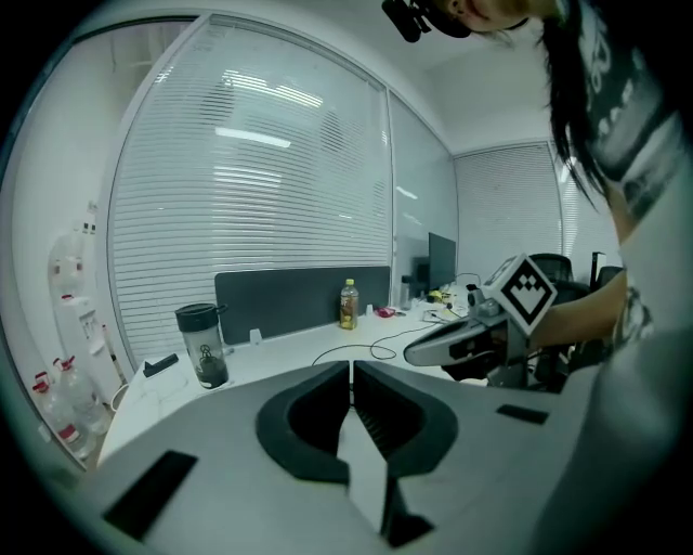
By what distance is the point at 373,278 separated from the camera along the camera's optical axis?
82.6cm

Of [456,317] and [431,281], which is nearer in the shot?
[456,317]

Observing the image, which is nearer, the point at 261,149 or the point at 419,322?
the point at 261,149

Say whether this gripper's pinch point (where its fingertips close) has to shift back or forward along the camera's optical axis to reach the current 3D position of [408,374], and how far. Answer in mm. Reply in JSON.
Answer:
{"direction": "back", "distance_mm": 29}

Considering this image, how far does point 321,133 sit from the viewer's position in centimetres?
60.4

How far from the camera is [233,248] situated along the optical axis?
0.467 m

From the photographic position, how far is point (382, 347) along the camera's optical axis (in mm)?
529

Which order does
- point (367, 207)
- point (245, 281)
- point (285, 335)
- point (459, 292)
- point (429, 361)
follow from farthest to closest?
point (459, 292)
point (367, 207)
point (285, 335)
point (245, 281)
point (429, 361)

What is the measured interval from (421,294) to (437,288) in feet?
0.442

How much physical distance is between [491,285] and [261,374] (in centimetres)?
50.8

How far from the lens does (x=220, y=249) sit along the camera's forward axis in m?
0.441

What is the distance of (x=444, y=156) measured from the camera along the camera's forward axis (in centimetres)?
142.4

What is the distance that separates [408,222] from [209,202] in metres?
1.080

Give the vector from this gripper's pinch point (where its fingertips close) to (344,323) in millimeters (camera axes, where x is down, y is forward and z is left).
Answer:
(134, 546, 24)

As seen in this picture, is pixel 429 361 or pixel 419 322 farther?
pixel 419 322

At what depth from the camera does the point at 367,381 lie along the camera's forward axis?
8.8 cm

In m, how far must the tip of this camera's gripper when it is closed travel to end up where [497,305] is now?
0.172

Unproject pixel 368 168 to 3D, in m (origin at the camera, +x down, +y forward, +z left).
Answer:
(-0.602, 0.796, -0.110)

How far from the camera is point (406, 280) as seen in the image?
0.895 m

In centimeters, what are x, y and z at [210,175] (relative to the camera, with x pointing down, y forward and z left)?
(-33.5, 38.3, 44.9)

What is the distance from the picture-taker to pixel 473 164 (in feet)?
4.661

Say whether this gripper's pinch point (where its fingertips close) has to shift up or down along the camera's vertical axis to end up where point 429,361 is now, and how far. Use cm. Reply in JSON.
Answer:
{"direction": "down", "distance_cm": 4.9}

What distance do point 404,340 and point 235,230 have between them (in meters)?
0.710

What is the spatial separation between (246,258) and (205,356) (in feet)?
1.078

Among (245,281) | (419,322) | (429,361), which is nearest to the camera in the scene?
(429,361)

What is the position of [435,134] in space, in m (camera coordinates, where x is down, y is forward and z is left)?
(-1.513, 1.272, -0.919)
